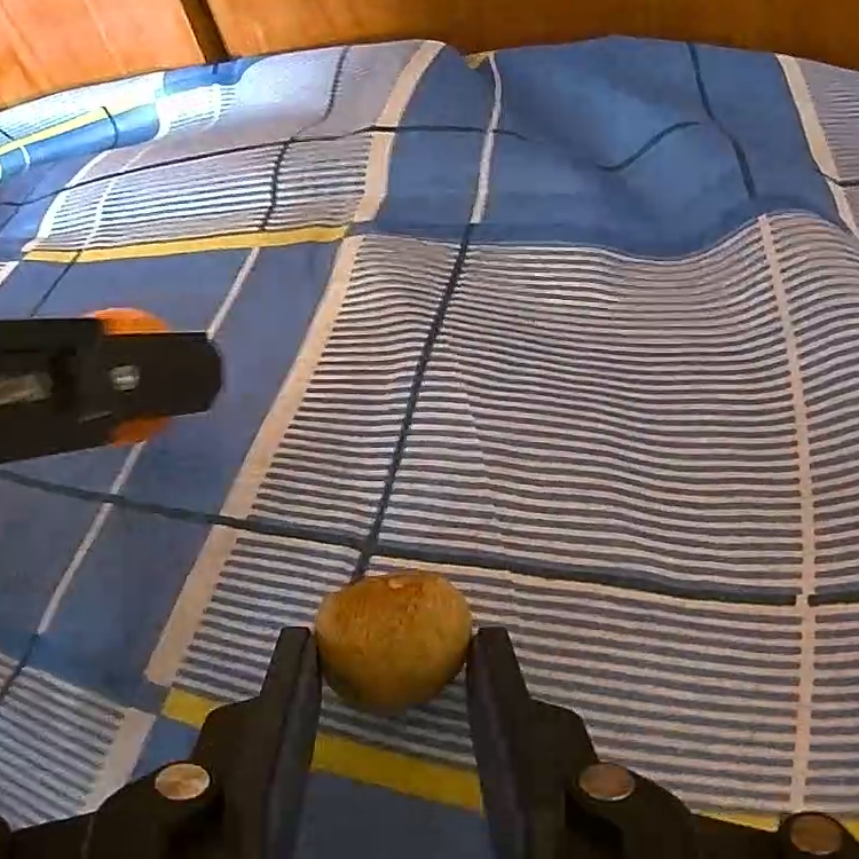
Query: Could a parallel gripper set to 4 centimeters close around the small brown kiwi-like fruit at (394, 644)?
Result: yes
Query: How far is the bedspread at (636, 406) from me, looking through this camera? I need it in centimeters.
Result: 15.8 centimeters
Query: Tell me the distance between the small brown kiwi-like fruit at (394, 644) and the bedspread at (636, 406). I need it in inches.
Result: 3.4 inches
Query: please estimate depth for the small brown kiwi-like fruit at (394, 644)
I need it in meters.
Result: 0.109 meters
